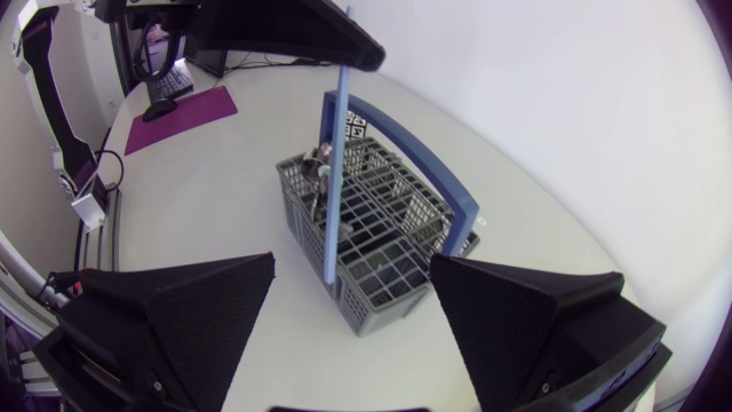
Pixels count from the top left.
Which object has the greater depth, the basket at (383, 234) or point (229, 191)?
point (229, 191)
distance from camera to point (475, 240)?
25.4 cm
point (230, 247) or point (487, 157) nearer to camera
point (230, 247)
